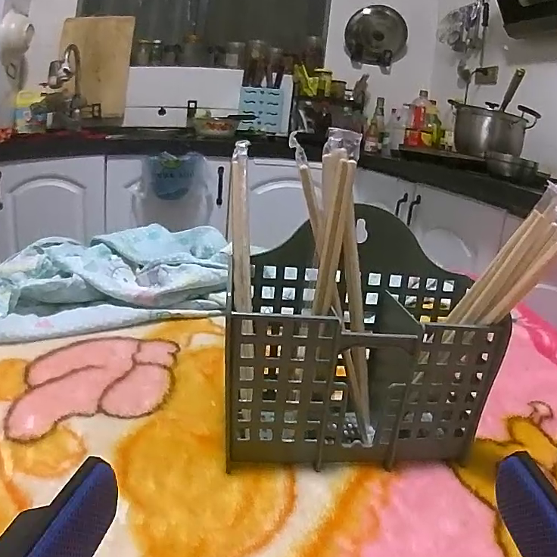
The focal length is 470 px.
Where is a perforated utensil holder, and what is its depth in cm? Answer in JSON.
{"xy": [290, 410], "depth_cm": 28.2}
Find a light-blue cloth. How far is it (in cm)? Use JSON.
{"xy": [63, 287], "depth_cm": 46.9}
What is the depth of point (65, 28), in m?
1.46
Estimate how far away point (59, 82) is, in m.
1.32
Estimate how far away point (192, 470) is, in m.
0.28
